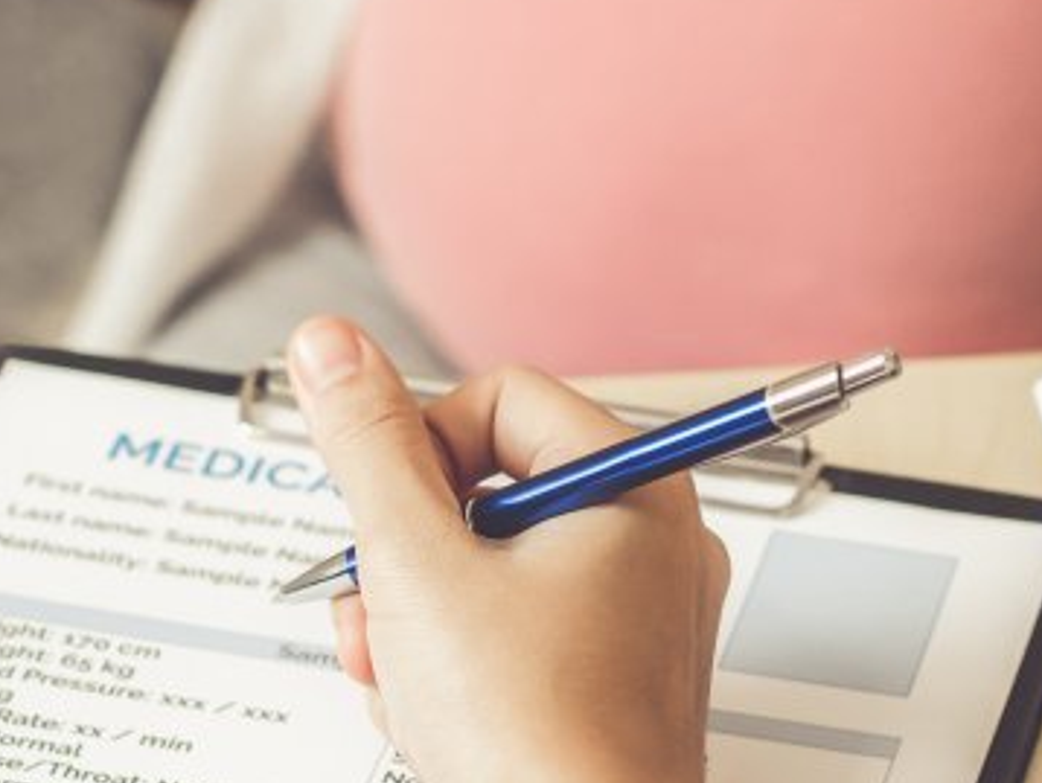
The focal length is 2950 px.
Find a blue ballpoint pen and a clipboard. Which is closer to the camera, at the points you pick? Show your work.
Blue ballpoint pen: at (641, 461), depth ≈ 51.8 cm
Clipboard: at (749, 487), depth ≈ 58.4 cm
Depths: 51.8 < 58.4
Closer: blue ballpoint pen
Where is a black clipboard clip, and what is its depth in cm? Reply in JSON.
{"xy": [717, 481], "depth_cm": 58.6}
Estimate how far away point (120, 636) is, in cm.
55.9
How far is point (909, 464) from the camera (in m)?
0.598
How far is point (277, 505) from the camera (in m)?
0.584
